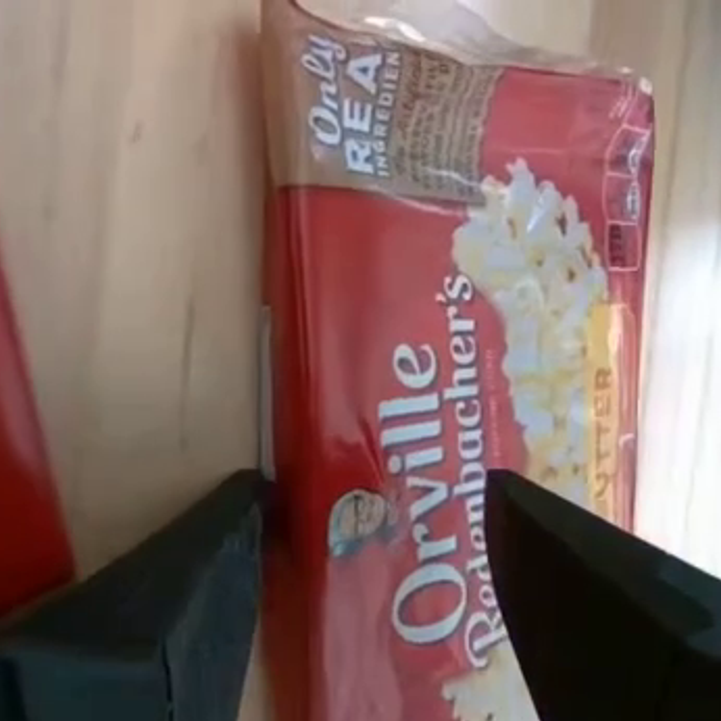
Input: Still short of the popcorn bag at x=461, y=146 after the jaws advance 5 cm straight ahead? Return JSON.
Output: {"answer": false}
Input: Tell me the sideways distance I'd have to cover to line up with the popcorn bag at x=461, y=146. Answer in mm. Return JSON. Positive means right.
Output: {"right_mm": 13}
